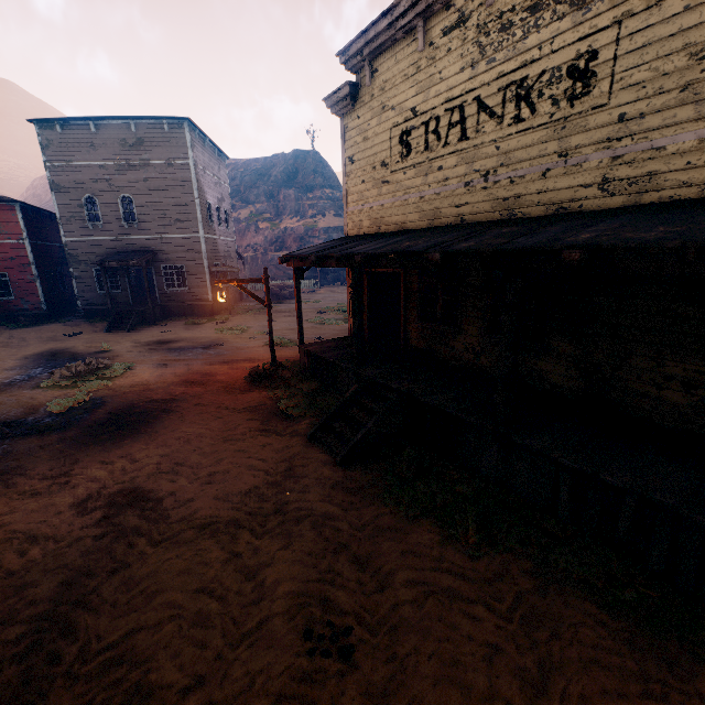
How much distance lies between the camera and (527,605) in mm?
3834

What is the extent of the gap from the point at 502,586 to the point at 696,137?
6.06 metres

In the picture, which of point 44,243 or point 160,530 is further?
point 44,243

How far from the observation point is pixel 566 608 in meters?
3.77

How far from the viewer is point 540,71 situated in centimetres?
585

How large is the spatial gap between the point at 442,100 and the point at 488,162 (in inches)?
74.7

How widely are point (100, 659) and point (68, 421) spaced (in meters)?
6.96

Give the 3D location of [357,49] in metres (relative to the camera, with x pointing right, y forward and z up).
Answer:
(0.13, 8.91, 7.67)

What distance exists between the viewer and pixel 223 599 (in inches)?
158

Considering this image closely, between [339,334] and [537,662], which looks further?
[339,334]

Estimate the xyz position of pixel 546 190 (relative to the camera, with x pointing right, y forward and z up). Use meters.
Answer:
(3.36, 6.09, 2.81)

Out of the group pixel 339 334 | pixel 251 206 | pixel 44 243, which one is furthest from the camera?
pixel 251 206

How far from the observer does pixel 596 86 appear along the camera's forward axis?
5.28m

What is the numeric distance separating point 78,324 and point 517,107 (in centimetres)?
2336

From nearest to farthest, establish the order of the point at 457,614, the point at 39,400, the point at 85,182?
the point at 457,614, the point at 39,400, the point at 85,182

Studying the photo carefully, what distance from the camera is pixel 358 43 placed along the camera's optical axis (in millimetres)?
8828

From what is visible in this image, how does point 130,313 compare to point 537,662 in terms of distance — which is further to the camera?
point 130,313

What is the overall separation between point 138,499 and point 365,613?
414 centimetres

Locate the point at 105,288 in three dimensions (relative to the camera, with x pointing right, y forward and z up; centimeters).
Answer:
(-1399, 1994, 364)

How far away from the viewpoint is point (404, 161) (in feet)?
28.5

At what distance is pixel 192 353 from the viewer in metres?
14.5

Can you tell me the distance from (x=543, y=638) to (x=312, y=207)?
53.6m

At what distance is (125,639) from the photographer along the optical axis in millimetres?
3627
